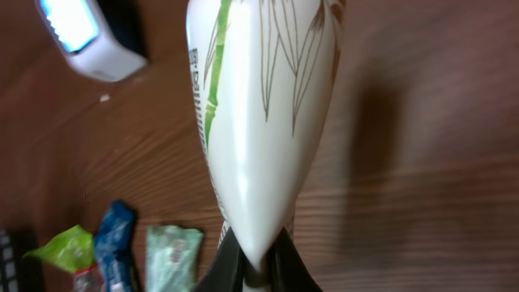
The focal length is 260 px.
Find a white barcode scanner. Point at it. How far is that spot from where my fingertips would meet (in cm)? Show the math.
Where the fingertips would meet: pixel (256, 241), depth ≈ 9.5 cm
White barcode scanner: pixel (94, 25), depth ≈ 31.8 cm
Ahead = object depth - fingertip depth = 31.8 - 9.5 = 22.3 cm
Right of the fingertips ≈ -19.8 cm
Down from the fingertips ≈ -18.1 cm
Total distance = sqrt(ahead^2 + right^2 + down^2) = sqrt(22.3^2 + (-19.8)^2 + (-18.1)^2) = 34.9 cm
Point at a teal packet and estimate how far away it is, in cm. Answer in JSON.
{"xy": [173, 242], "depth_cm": 32.1}
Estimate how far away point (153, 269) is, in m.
0.317
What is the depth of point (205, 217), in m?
0.327
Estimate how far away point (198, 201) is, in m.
0.332
